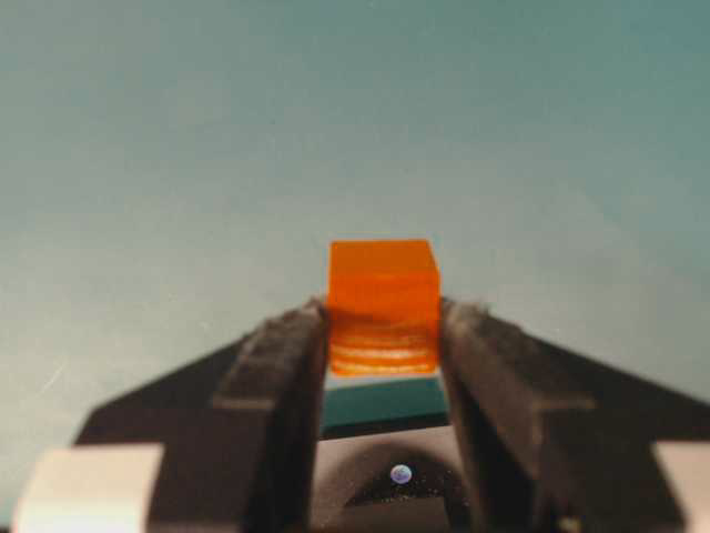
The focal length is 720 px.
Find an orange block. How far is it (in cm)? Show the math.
Position in the image: (379, 301)
Edges: (382, 240), (384, 377)
Size in the image = √((384 - 382)² + (377 - 240)²) = 137 px
True size ≈ 2.9 cm
Distance = focal length · true size / size in the image = 720 · 2.9 / 137 = 15.2 cm
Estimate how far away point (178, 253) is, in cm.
31.6
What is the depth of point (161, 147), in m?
0.300
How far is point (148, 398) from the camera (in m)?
0.091
